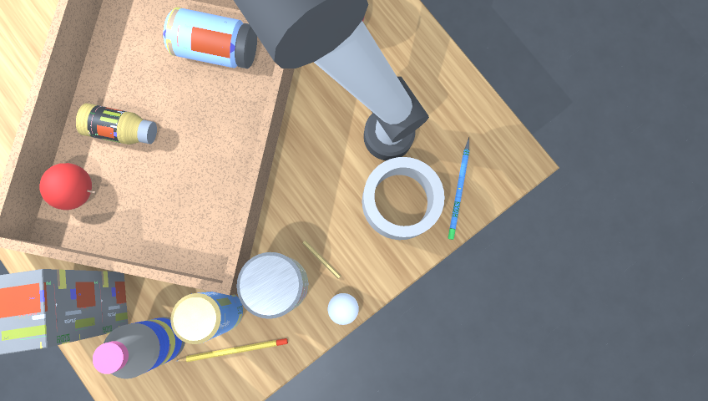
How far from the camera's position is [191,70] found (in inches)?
28.45

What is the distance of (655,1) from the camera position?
1.517 metres

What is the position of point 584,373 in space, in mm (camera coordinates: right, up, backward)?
(605, -454, -1350)

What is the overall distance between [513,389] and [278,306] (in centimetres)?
98.9

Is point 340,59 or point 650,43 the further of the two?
point 650,43

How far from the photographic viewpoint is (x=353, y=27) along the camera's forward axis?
0.256m

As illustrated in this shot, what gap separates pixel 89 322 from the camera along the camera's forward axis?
1.872 feet

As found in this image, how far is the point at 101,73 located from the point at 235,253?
1.105 ft

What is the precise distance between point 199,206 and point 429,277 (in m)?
0.821

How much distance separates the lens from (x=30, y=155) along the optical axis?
25.46 inches

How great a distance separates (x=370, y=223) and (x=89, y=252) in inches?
14.69

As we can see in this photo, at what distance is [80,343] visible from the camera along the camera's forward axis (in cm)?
66.6

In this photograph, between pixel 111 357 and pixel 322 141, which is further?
pixel 322 141

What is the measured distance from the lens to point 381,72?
387 millimetres

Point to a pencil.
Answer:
[234,350]

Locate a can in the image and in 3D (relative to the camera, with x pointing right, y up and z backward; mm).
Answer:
[205,316], at (-157, -122, -545)

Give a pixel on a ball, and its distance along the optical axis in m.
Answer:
[343, 308], 0.642 m

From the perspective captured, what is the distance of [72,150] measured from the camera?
0.701 m

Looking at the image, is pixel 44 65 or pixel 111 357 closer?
pixel 111 357

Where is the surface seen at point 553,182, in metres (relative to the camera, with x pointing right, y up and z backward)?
(0.551, 0.050, -1.426)
